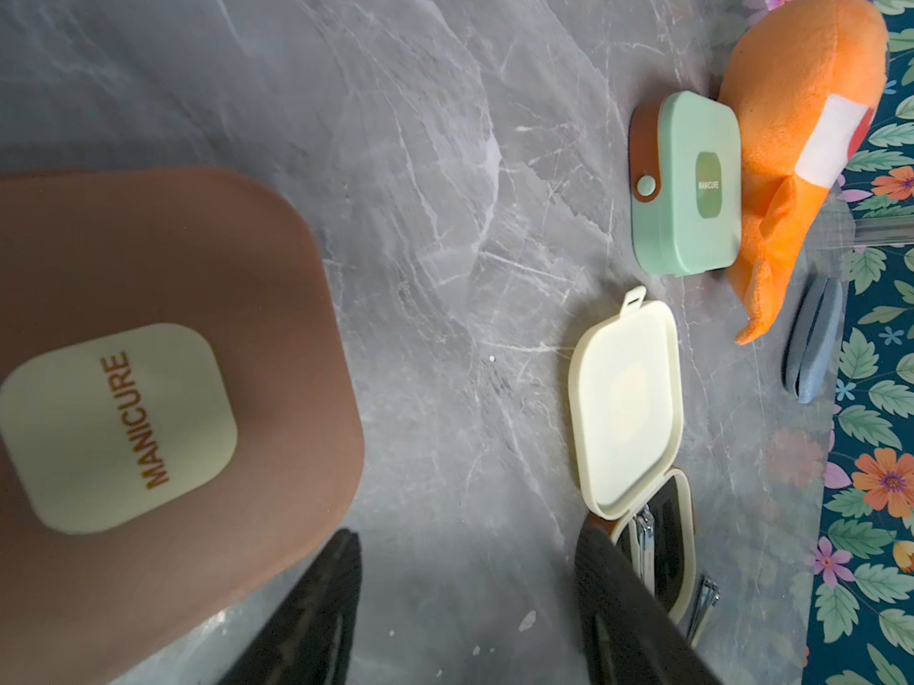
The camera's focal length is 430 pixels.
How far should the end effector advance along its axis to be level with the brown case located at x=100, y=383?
Approx. 1.7 centimetres.

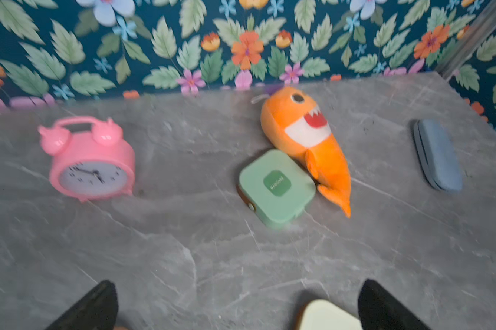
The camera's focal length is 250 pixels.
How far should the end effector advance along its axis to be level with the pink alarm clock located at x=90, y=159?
Approx. 21.5 centimetres.

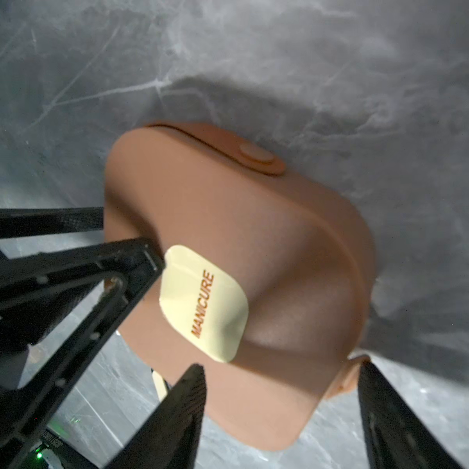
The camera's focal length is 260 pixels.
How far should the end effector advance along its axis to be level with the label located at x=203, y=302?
Approx. 1.3 centimetres.

